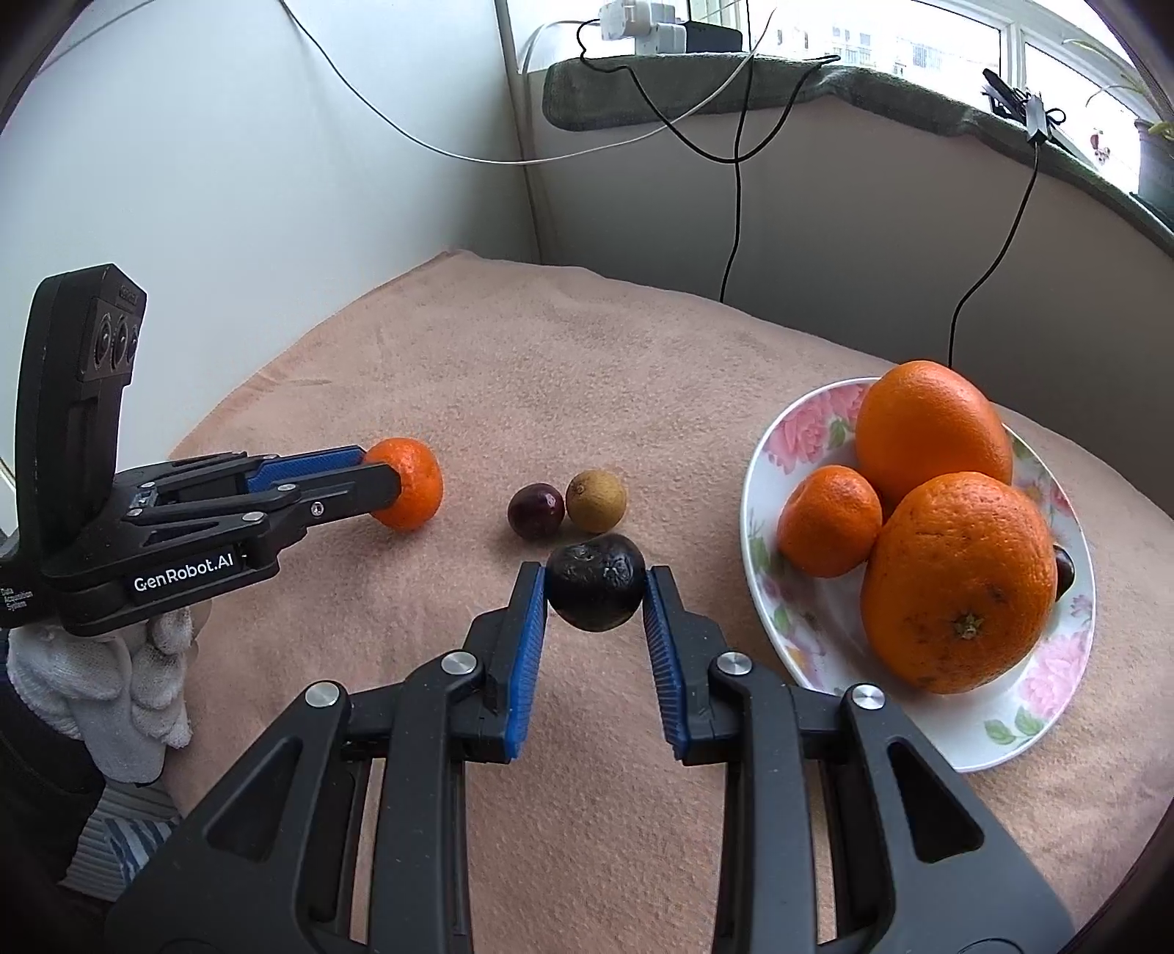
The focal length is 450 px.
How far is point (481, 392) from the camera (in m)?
0.26
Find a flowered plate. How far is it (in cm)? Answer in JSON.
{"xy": [764, 470], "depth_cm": 16.4}
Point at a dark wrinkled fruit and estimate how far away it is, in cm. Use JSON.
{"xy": [596, 591], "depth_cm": 11.0}
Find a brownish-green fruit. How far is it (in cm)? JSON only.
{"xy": [596, 500], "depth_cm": 17.7}
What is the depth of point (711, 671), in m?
0.08
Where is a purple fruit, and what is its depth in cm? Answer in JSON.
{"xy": [536, 511], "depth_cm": 18.3}
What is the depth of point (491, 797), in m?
0.12
